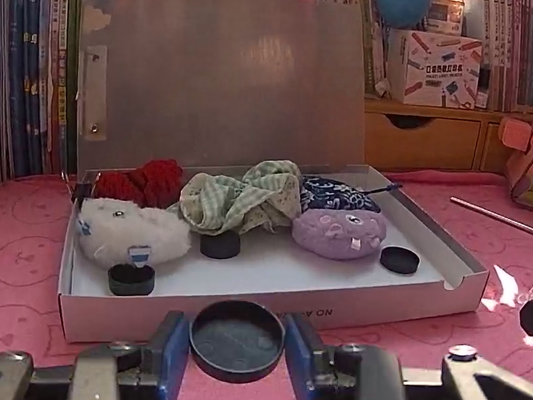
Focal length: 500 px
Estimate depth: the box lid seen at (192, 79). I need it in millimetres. I'd say 523 mm.
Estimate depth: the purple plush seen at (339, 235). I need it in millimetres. I'd say 383 mm.
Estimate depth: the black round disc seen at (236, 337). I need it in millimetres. I'd say 152 mm.
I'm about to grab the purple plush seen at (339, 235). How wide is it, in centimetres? About 4.1 cm, judging by the image.
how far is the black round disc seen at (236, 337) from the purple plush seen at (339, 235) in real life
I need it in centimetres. 24.5 cm or so.
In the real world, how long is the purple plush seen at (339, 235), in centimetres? Estimated 7.8 cm.
